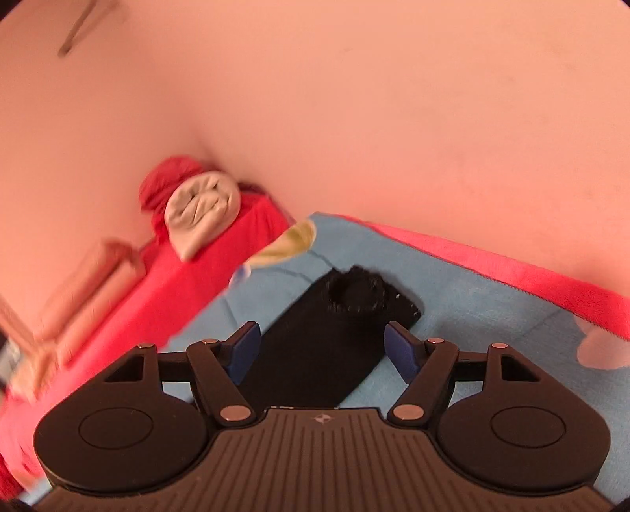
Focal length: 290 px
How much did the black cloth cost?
Can't tell from the photo.
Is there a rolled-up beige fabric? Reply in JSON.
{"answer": "yes"}
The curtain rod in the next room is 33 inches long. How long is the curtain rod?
The curtain rod is 33 inches long.
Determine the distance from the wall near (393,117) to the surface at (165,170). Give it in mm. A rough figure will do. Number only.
1126
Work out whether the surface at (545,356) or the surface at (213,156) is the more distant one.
surface at (213,156)
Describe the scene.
A folded black cloth lies on a blue patterned cover with a red border, with a dark gripper in the foreground. To the left, rolled and folded fabrics rest on a red surface. Plain pinkish walls rise behind everything.
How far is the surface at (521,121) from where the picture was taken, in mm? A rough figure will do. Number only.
152
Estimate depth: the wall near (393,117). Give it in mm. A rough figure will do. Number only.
271
